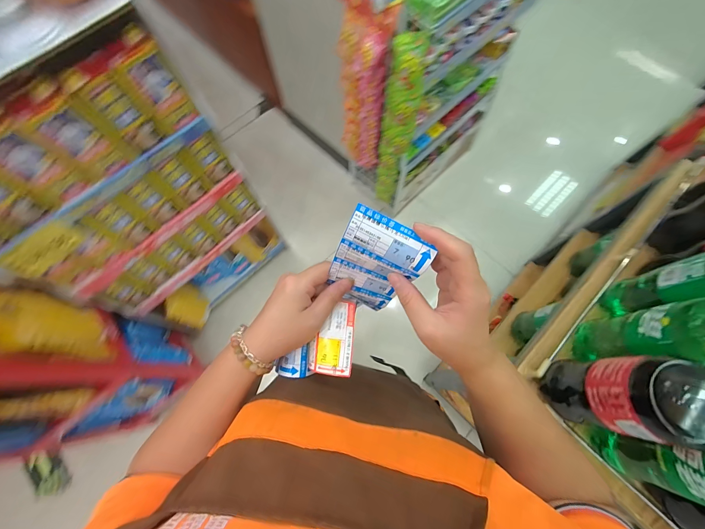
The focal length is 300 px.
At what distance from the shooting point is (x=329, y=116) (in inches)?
64.70

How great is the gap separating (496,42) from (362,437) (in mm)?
1368

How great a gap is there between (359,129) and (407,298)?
1.048 m

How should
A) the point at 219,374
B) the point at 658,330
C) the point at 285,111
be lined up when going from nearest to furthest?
the point at 219,374 → the point at 658,330 → the point at 285,111

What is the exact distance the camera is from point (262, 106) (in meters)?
1.868

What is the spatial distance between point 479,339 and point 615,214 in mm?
990

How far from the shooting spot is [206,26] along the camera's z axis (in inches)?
67.99

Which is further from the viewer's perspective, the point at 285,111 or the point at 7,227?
the point at 285,111

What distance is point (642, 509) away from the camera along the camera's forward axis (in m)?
0.504

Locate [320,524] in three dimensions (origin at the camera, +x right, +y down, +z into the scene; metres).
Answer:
(-0.020, 0.161, 0.186)

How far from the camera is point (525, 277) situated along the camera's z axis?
4.413 feet

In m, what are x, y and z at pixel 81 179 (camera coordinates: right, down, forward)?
(-0.603, -0.190, 0.669)

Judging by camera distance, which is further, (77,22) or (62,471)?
(62,471)

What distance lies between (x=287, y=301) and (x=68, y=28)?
0.632 meters

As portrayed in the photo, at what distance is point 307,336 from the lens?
31.6cm

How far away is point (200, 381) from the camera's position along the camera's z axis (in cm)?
32.8

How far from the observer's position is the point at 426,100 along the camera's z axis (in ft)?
3.483

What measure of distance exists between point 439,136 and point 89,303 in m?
1.347

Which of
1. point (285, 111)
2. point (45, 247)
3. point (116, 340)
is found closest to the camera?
point (45, 247)

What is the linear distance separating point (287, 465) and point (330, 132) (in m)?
1.719

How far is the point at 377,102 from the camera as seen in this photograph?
1026 mm

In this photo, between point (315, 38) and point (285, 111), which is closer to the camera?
point (315, 38)

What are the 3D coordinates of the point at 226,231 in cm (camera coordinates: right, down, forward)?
(-46.4, -12.3, 111.0)
